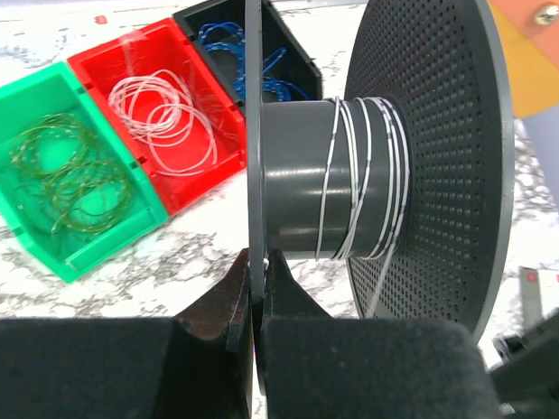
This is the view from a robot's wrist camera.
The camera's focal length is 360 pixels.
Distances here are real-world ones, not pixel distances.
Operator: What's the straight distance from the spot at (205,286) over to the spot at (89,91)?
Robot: 24.3 centimetres
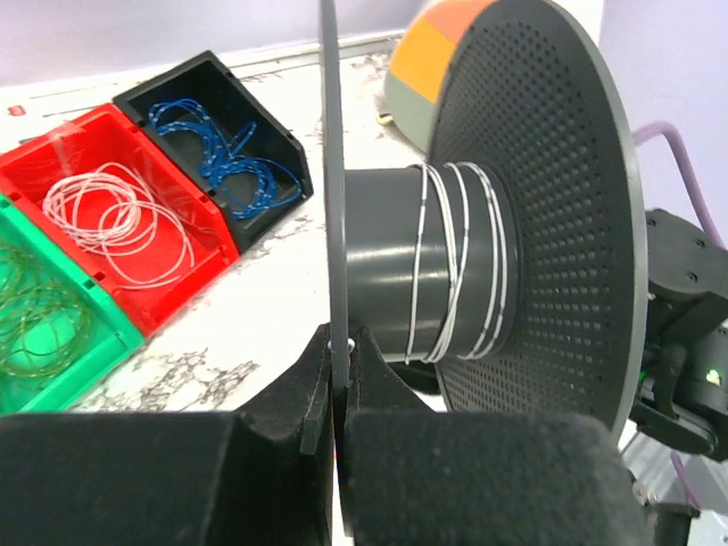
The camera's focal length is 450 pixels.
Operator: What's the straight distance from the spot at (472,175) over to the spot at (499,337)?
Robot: 6.1 centimetres
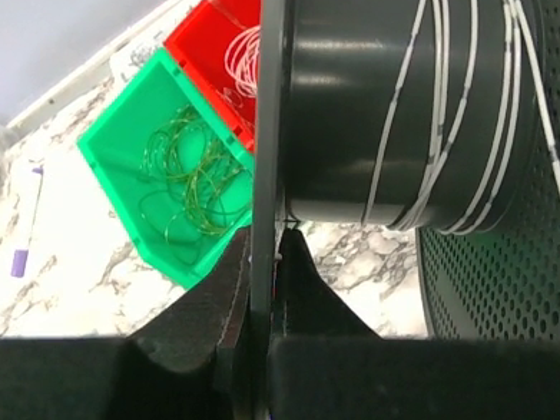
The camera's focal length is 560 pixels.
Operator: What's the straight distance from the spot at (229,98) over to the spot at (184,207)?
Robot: 11.3 centimetres
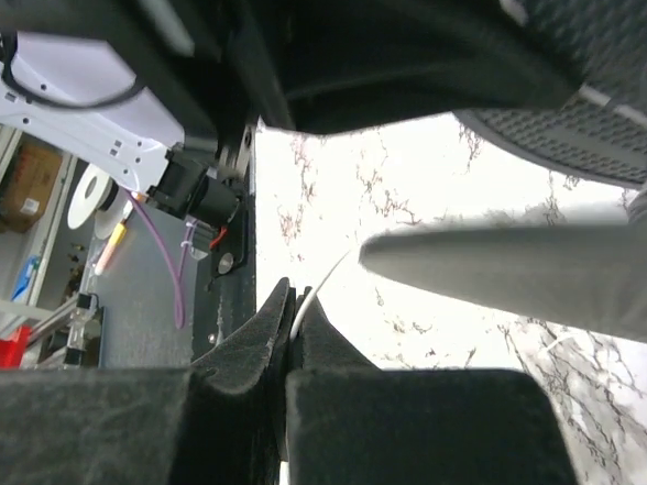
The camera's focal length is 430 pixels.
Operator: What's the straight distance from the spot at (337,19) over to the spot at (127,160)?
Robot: 44.0 centimetres
